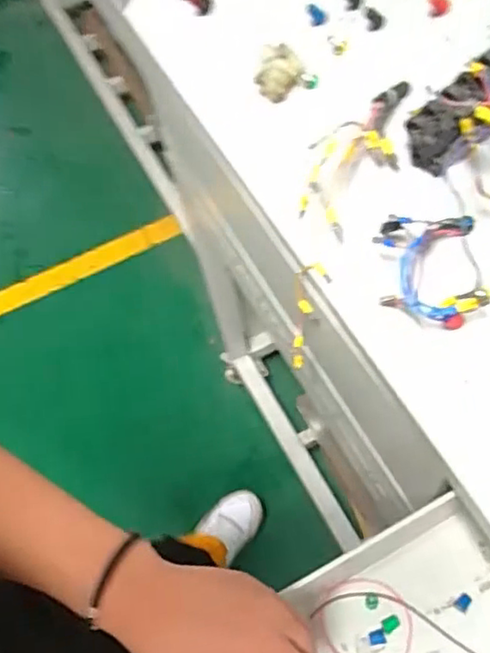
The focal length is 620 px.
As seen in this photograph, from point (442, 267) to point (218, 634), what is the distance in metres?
0.33

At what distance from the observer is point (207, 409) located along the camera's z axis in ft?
5.75

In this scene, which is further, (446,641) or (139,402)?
(139,402)

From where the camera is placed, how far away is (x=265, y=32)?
69.6cm

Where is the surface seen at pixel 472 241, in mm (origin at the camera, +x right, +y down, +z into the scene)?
(180, -67, 485)

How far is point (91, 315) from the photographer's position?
1.91 metres

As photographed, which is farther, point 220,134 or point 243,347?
point 243,347

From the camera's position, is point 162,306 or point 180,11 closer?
point 180,11

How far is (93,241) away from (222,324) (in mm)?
887

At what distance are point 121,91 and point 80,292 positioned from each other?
73.1 cm

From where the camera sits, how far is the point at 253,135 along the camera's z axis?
84.8 centimetres

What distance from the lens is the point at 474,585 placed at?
557 mm

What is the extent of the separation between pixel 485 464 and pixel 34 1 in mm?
2659

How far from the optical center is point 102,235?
7.403 feet

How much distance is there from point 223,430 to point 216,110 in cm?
101.2

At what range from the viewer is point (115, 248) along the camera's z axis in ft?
6.48

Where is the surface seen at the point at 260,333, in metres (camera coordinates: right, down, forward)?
(0.041, 0.021, 1.551)

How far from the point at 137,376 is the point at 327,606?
4.349ft

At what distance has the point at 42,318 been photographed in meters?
1.92

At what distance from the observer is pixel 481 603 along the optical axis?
54.8 cm

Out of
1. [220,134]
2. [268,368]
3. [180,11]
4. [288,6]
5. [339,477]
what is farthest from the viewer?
[268,368]

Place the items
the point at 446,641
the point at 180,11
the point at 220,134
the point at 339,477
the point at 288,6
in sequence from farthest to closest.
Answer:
the point at 339,477, the point at 220,134, the point at 180,11, the point at 288,6, the point at 446,641

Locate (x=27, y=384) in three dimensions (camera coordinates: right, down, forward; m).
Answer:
(-0.633, 0.175, 1.873)
